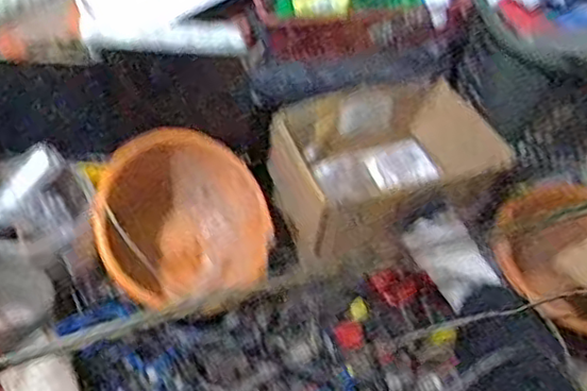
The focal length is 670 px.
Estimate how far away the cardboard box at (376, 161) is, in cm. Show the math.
Edge pixels: (267, 156), (514, 156)
Real size ≈ 38.8 cm
Apparent size = 514 - 267 = 247 px
Distance = focal length × real size / apparent size = 670 × 38.8 / 247 = 105.2 cm
